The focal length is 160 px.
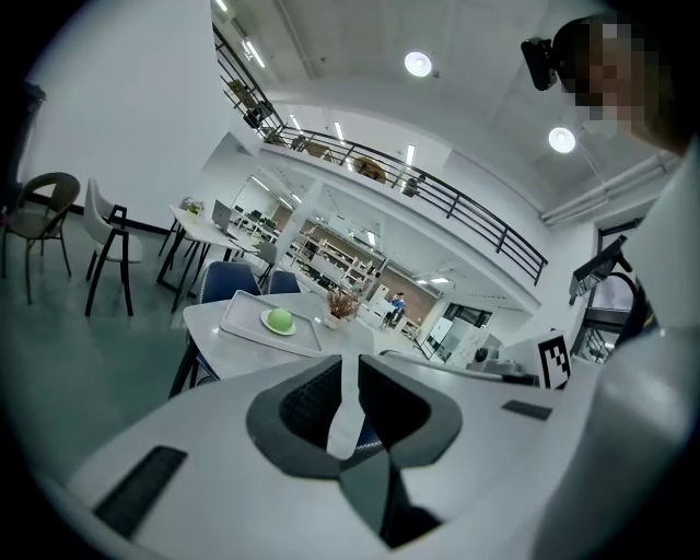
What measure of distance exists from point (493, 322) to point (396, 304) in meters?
3.31

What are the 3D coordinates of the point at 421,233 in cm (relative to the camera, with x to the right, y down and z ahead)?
(136.0, -83.0, 290.3)

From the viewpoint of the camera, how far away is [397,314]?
20.189 ft

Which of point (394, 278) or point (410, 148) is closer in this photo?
point (410, 148)

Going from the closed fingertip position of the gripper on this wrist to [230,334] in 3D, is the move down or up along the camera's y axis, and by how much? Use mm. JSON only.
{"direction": "down", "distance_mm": 121}

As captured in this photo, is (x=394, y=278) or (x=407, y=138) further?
(x=394, y=278)

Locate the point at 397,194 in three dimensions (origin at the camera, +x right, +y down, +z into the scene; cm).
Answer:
(90.8, -156.1, 283.6)

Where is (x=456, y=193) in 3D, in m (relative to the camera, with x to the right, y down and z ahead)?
(2.221, -1.751, 2.854)

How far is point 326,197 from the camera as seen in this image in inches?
190.25

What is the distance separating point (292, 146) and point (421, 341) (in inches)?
315.99

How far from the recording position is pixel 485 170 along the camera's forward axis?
9.652 feet

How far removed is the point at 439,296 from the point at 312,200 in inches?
220.83

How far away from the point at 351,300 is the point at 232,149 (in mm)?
5843

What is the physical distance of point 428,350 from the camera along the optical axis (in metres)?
5.49

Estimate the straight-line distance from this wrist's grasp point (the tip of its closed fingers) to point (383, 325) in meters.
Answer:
6.45

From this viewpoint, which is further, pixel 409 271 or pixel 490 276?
pixel 409 271

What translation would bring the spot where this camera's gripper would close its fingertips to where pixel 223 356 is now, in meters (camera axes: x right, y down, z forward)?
(-0.337, 0.153, 0.242)

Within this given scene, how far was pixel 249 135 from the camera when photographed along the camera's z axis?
3099 millimetres

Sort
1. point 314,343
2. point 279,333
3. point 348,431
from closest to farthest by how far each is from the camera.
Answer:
1. point 348,431
2. point 279,333
3. point 314,343

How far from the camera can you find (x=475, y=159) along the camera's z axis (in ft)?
9.45

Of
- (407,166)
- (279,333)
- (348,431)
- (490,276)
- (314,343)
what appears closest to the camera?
(348,431)

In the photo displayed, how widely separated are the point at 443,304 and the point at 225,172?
8.79 m

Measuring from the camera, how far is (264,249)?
2.14 metres

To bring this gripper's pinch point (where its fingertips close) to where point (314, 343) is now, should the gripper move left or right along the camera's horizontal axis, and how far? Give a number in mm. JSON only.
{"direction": "left", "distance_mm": 152}

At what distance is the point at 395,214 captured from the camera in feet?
9.65

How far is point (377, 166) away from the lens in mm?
3213

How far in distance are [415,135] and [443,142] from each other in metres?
1.36
